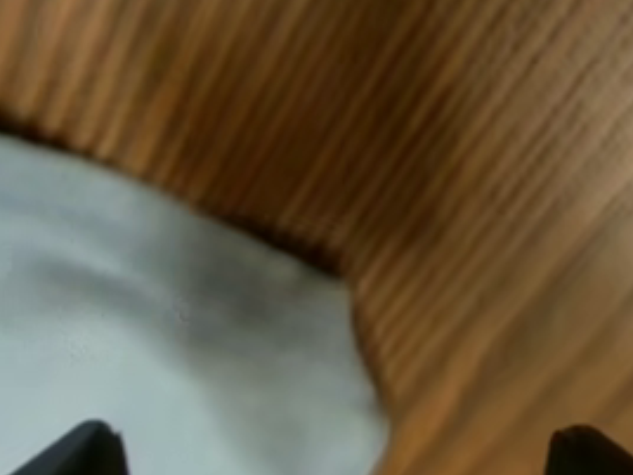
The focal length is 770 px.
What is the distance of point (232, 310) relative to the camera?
0.130 metres

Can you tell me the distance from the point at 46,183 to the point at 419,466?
0.084 meters

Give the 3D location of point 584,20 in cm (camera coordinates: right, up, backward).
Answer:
(3.6, 2.9, -9.9)

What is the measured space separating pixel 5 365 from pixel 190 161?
0.056 m

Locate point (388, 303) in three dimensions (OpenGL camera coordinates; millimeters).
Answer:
(12, -11, -127)

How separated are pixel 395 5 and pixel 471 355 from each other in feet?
0.202

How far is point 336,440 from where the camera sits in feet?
0.472

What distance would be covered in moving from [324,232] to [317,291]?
0.44 inches

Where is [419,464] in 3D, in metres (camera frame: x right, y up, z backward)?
(0.019, -0.042, -0.146)

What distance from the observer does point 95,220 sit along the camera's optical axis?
12.3 cm

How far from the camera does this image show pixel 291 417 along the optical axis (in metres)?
0.142

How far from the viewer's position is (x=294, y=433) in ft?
0.473

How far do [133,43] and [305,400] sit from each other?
69 mm

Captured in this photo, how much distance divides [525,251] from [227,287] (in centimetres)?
4.8

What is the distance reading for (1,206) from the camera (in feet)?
0.404

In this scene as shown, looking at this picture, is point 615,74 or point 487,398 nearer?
point 615,74

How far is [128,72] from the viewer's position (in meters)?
0.110

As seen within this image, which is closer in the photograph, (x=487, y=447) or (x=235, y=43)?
(x=235, y=43)

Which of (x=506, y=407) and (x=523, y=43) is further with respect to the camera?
(x=506, y=407)

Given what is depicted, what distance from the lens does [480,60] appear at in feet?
0.340

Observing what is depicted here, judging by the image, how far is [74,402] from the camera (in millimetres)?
145
